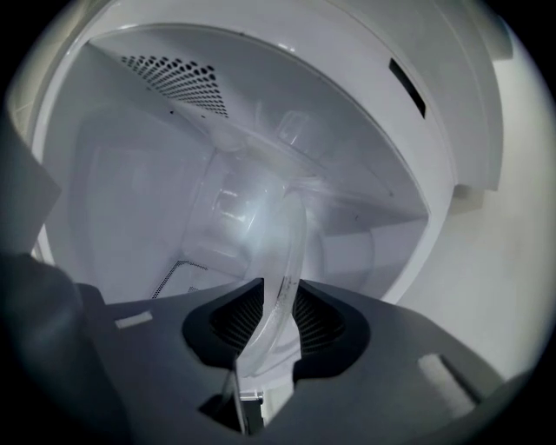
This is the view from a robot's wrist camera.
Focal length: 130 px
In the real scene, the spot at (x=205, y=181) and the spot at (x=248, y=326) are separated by 25.5 cm, point to point.
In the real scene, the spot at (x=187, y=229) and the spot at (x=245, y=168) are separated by 18.4 cm, point to point.
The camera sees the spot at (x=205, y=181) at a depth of 23.8 cm.
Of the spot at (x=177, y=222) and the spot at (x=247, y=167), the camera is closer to the spot at (x=177, y=222).
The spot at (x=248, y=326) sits 7.9 cm from the camera.
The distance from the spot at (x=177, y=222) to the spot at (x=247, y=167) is 17.2 cm.
